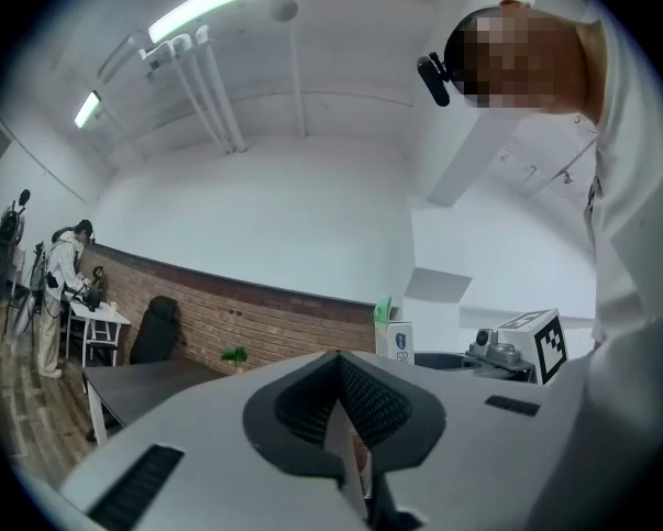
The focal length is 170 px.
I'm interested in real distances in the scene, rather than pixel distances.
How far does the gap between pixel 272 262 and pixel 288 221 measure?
34.1 centimetres

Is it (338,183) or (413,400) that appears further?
(338,183)

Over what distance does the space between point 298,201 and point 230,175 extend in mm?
894

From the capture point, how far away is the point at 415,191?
4.054ft

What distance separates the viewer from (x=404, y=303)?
3.133 feet

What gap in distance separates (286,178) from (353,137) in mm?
960

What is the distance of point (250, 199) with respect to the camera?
1.311 metres

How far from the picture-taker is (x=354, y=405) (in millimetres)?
81

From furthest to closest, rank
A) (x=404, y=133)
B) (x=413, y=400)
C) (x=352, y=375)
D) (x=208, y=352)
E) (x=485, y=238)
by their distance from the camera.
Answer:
(x=404, y=133) > (x=485, y=238) > (x=208, y=352) > (x=352, y=375) > (x=413, y=400)

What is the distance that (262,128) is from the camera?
62.61 inches

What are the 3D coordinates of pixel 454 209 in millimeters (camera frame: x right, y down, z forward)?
(903, -413, 1019)

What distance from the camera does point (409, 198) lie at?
1041 mm

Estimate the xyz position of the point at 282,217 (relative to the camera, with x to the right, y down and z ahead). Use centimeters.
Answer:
(-38.5, -37.7, 123.6)

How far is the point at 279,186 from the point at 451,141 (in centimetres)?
132.3

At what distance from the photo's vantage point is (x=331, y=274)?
1078 mm

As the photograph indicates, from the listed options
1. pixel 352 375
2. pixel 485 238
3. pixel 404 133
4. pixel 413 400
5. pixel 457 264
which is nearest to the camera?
pixel 413 400

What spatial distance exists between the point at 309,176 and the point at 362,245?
0.820 meters

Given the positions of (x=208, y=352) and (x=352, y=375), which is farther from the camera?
(x=208, y=352)

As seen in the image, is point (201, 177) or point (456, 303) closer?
point (456, 303)

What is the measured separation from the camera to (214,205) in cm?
130.8

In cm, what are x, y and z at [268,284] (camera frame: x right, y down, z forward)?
(-41.5, 12.4, 105.8)

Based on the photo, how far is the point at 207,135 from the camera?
1.639m

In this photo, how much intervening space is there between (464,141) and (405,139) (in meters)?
1.117
